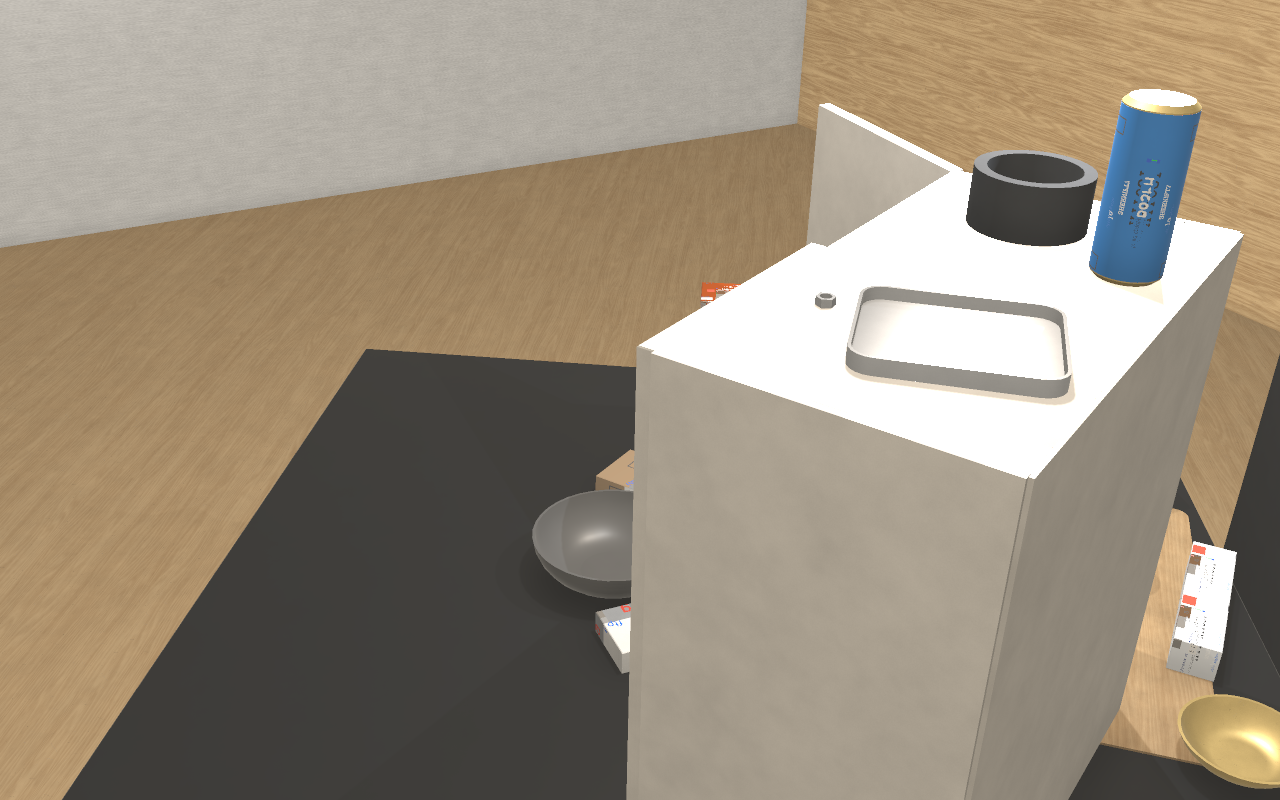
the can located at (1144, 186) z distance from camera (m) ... 0.90
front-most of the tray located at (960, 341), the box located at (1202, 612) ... tray
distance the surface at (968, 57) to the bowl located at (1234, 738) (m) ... 3.67
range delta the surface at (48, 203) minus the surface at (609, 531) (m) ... 2.55
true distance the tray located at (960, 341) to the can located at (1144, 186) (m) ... 0.19
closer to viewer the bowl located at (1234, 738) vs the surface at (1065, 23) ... bowl located at (1234, 738)
